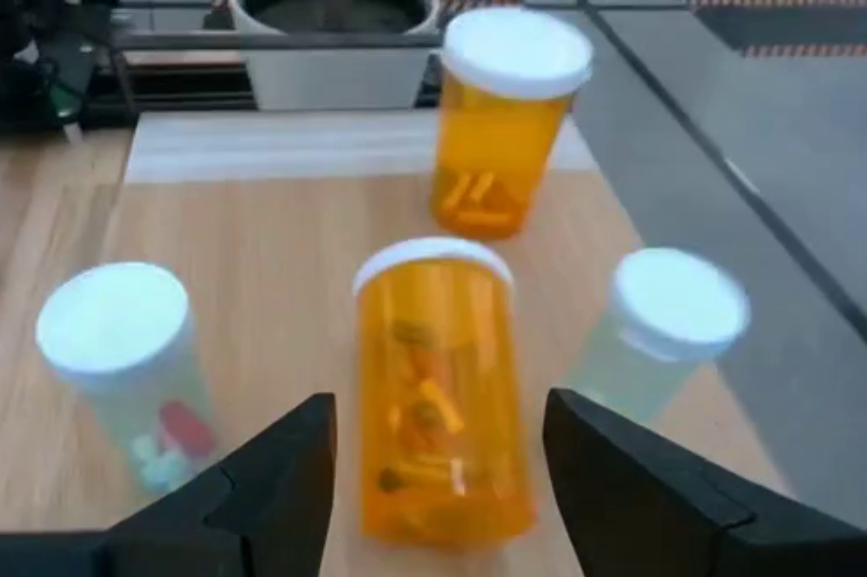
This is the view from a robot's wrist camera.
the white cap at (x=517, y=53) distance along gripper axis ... 91 millimetres
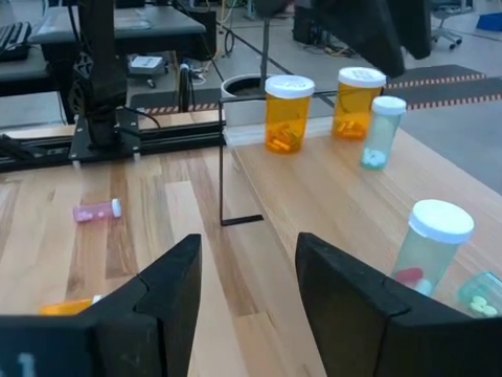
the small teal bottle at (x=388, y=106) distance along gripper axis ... 201 millimetres
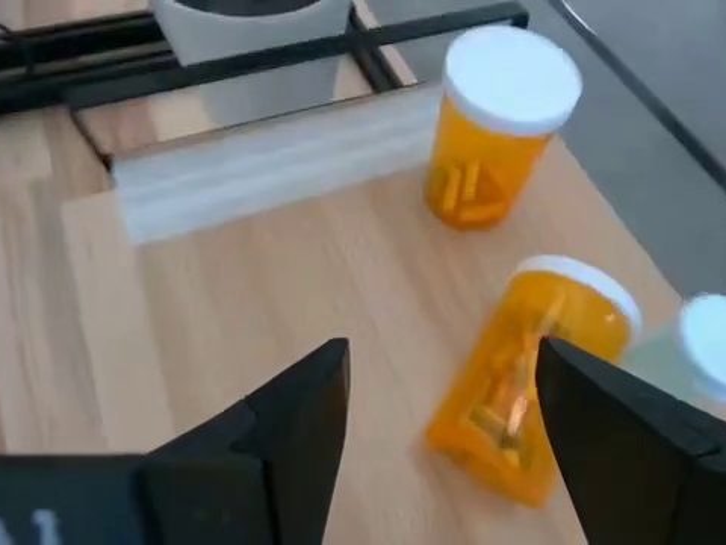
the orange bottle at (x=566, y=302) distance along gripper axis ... 45 millimetres
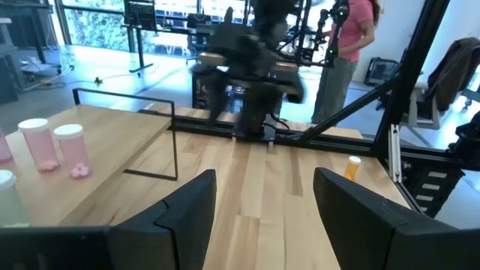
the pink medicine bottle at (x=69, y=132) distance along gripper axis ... 151 millimetres
